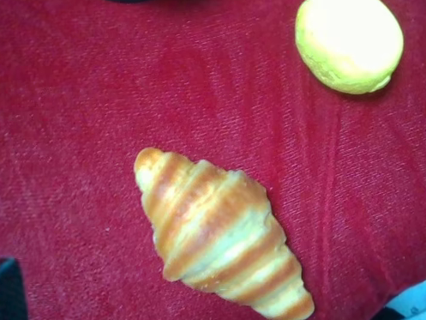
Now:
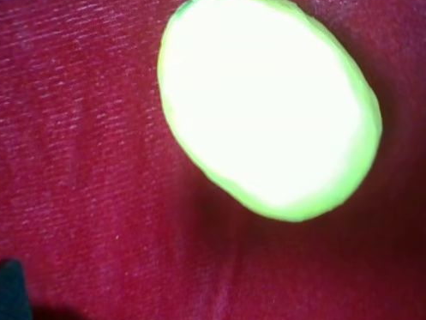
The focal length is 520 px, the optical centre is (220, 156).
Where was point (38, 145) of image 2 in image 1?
[228, 78]
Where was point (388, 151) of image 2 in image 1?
[410, 78]
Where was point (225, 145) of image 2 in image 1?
[341, 42]
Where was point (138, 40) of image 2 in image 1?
[276, 25]
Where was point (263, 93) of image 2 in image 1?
[355, 16]
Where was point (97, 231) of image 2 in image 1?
[260, 127]
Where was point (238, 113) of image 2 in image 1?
[345, 26]
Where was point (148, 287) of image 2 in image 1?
[290, 162]
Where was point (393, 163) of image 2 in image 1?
[414, 85]
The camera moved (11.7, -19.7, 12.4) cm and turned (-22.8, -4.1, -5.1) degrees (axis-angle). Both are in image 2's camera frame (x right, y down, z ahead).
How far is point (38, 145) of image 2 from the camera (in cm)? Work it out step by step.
In image 1: (228, 78)
Lens distortion: small
With the camera's turn undone = (228, 78) rotated by (22.8, 4.1, 5.1) degrees = (288, -158)
Parallax in y = -158 - 145 = -303 px
Pixels from centre = -158 - 156 = -314 px
Depth = (focal length · move down - pixels from centre · move ahead) / parallax = (520 · (-19.7) - (-314) · 12.4) / (-303) = (-10244 - (-3893.6)) / (-303) = -6350.4 / (-303) = 21.0 cm
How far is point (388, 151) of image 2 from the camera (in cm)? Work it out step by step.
In image 1: (410, 78)
Lens distortion: small
With the camera's turn undone = (410, 78) rotated by (22.8, 4.1, 5.1) degrees = (505, -143)
Parallax in y = -143 - 151 = -294 px
Pixels from centre = -143 - 156 = -299 px
Depth = (focal length · move down - pixels from centre · move ahead) / parallax = (520 · (-19.7) - (-299) · 12.4) / (-294) = (-10244 - (-3707.6)) / (-294) = -6536.4 / (-294) = 22.2 cm
